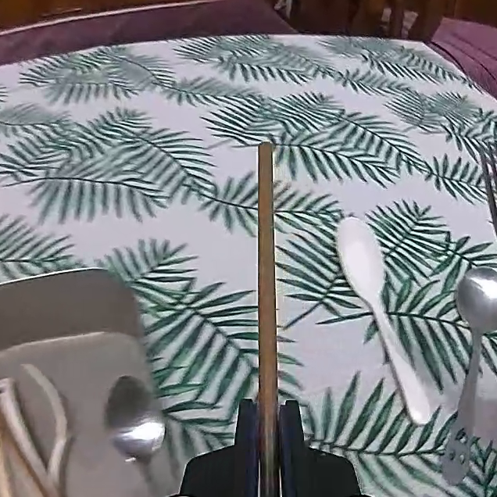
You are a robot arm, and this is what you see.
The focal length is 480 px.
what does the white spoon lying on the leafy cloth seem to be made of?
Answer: probably plastic
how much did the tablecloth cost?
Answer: can't tell from the photo
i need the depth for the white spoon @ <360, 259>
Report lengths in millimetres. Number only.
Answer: 325
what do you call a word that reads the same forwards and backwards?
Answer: a palindrome
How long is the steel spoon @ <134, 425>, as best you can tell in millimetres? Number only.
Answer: 43
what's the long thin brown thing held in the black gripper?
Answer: looks like a chopstick
